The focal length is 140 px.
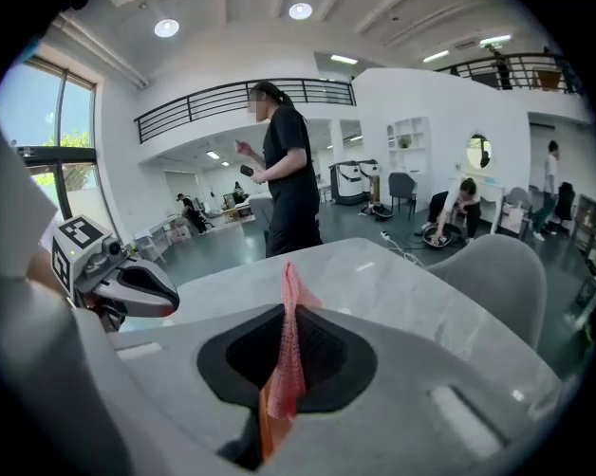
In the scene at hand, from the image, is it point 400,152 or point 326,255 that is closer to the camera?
point 326,255

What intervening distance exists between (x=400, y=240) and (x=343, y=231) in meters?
0.821

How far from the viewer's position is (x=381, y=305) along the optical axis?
220 millimetres

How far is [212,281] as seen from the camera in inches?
14.44

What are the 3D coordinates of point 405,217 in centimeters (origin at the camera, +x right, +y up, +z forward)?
(189.6, 34.7, 218.9)

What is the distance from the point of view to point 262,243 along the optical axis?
89.38 inches

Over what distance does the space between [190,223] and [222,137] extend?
8.704 feet

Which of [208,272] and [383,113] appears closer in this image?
[208,272]

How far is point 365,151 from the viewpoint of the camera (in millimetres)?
3465

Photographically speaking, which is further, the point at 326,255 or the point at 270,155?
the point at 270,155

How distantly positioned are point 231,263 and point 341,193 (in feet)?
9.533

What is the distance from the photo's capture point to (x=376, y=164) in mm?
3174

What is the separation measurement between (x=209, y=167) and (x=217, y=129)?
7.088ft

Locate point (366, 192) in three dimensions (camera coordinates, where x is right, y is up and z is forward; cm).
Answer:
(177.6, 117.3, 340.6)

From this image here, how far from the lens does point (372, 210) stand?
247.2 cm

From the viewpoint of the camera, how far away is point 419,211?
2.297 meters

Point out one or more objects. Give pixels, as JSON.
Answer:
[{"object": "cloth", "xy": [289, 341]}]

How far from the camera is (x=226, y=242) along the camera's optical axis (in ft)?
8.507
